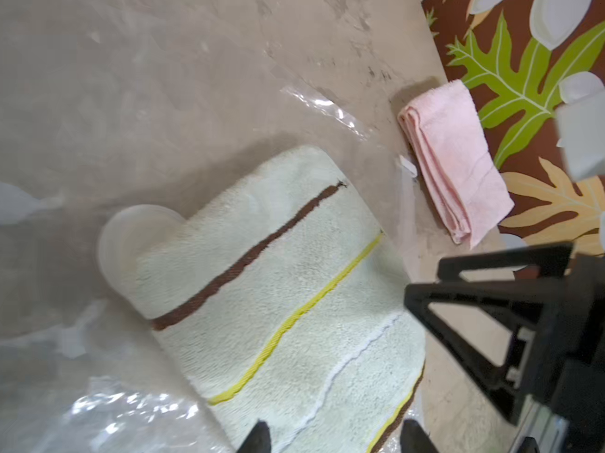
**Question:** Any idea how wide the striped towel at (267, 293) is?
**Answer:** 15.6cm

**Question:** Please report the distance between the lens and the pink towel at (437, 120).
**Answer:** 38.9cm

**Question:** Distance of the striped towel at (267, 293) from the lens?
**Answer:** 18.6cm

